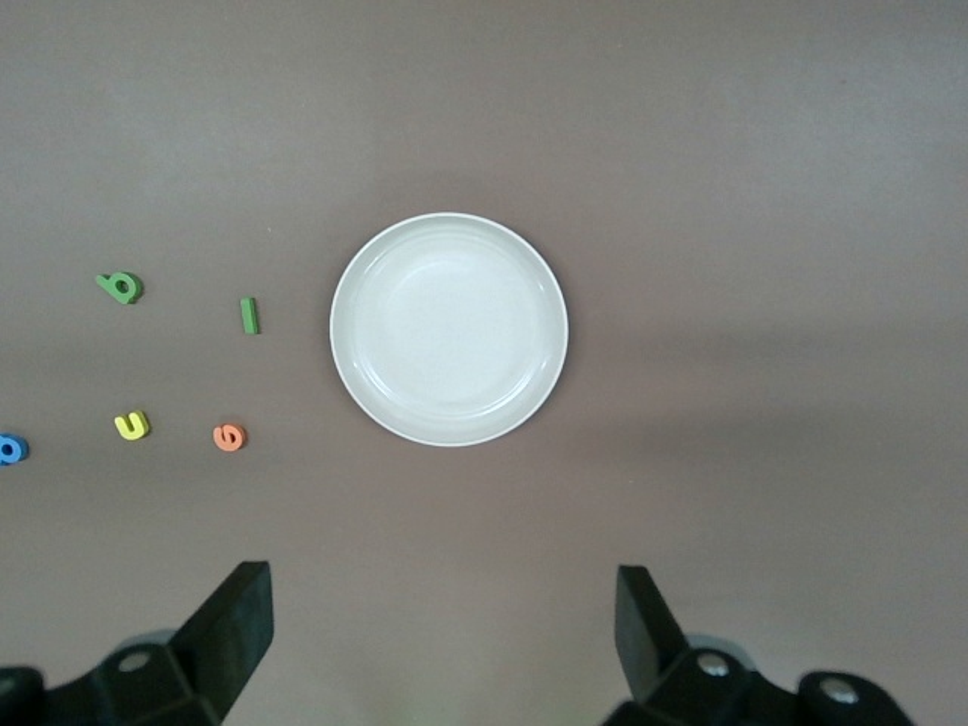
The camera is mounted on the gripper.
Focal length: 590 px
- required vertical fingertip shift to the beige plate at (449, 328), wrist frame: 0.05 metres up
